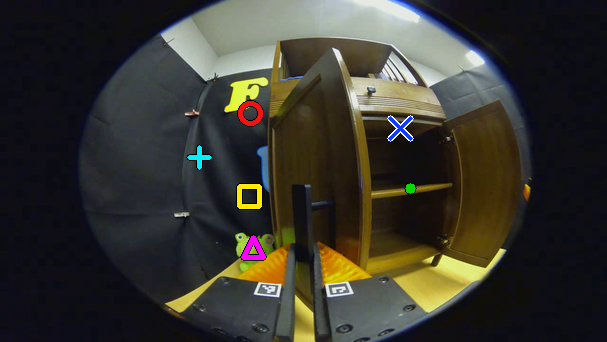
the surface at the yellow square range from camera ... 828 mm
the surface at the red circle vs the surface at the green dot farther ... The surface at the red circle
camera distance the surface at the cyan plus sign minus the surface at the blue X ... 353 mm
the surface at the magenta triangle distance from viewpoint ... 445 mm
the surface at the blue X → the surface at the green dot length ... 246 mm
